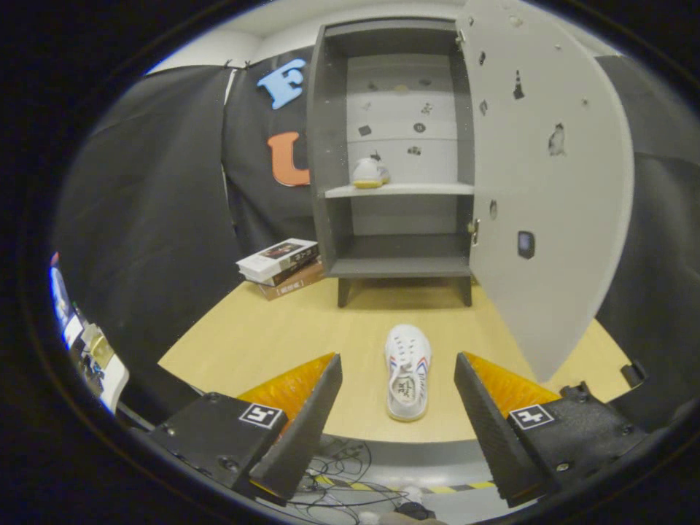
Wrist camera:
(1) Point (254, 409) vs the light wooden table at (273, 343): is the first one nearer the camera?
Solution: Yes.
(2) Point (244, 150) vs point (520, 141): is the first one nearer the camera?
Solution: No.
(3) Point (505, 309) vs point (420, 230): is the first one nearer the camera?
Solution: Yes.
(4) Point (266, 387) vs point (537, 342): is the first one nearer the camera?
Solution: Yes.
